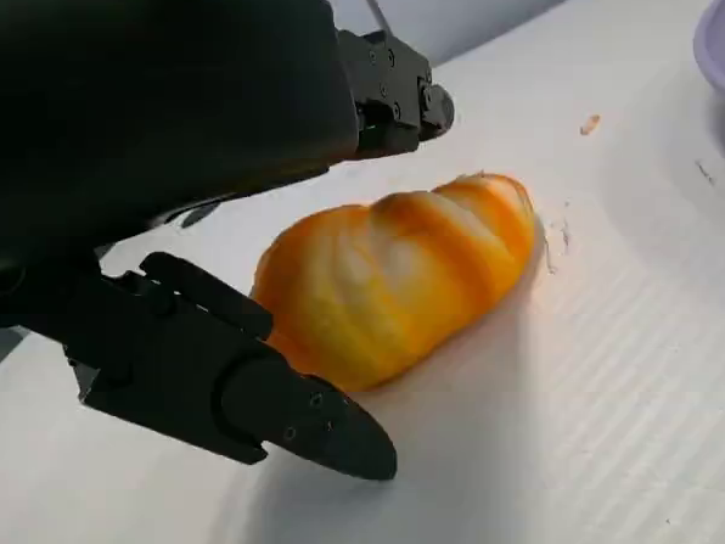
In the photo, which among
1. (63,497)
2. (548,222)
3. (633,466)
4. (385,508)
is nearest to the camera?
(633,466)

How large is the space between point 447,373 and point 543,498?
0.047 meters

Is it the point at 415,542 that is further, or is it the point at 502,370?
the point at 502,370

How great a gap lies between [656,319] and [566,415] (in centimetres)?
3.3

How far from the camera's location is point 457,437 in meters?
0.118

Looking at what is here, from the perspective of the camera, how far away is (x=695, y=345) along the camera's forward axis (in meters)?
0.104

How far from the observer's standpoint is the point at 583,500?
0.091 metres

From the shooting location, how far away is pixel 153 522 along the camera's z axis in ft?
0.512

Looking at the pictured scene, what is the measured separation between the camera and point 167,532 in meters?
0.149

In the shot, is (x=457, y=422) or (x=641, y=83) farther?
(x=641, y=83)

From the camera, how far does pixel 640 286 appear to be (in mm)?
125

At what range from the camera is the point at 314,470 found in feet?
0.444

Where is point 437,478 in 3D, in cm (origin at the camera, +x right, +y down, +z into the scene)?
(1.8, 4.9, 11.2)

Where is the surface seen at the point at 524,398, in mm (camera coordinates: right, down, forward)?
(40, 31, 116)

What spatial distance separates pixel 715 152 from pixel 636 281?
0.198 ft

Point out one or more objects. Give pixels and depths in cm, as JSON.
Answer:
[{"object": "loaf", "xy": [389, 281], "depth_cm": 12.9}]

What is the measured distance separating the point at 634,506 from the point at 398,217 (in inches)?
3.41

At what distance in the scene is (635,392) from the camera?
0.103m
